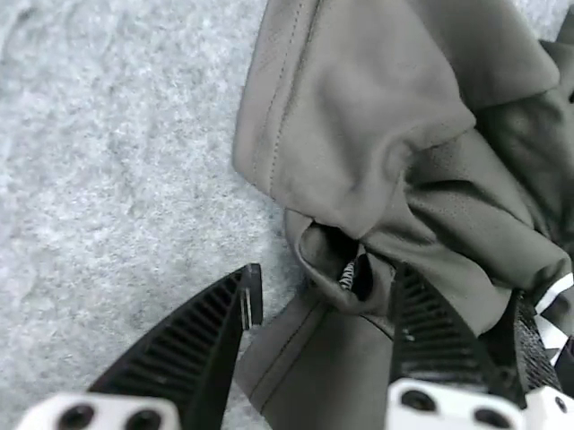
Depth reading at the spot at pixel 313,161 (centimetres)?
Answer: I'd estimate 15.4 cm.
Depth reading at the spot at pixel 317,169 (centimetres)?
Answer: I'd estimate 15.5 cm.
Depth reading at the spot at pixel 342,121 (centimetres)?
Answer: I'd estimate 15.1 cm.
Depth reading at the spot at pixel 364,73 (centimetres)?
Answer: I'd estimate 14.9 cm.
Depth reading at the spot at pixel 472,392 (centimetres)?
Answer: I'd estimate 7.8 cm.
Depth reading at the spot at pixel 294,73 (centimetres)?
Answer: I'd estimate 14.6 cm.
